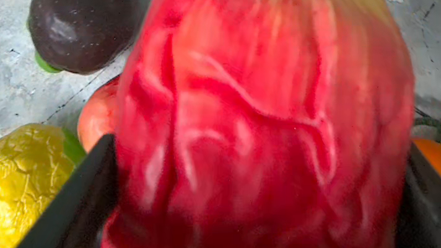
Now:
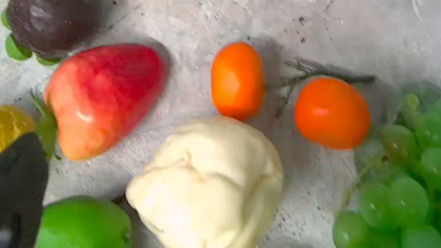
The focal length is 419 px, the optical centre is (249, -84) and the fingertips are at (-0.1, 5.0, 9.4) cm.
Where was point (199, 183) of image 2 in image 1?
out of view
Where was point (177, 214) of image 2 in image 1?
out of view
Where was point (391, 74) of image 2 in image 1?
out of view
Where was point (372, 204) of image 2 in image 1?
out of view
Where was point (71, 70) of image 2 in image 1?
[100, 112]
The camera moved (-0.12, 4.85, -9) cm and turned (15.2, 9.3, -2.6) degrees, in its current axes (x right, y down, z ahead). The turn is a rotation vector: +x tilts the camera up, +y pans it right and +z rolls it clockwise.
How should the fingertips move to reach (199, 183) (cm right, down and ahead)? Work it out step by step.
Match in image 1: out of view, so can't triangulate
Estimated depth ≈ 19.9 cm
Right of the camera ≈ -2.4 cm
Down from the camera ≈ 11.9 cm
Offset = (right, down, depth) - fingertips = (-2.4, 11.9, 19.9) - (-0.1, 5.0, 9.4) = (-2.3, 6.9, 10.5) cm
Between the fingers? no
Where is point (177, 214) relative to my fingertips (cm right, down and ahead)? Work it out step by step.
Match in image 1: out of view, so can't triangulate
Estimated depth ≈ 19.8 cm
Right of the camera ≈ -3.5 cm
Down from the camera ≈ 13.3 cm
Offset = (right, down, depth) - fingertips = (-3.5, 13.3, 19.8) - (-0.1, 5.0, 9.4) = (-3.4, 8.3, 10.4) cm
Between the fingers? no
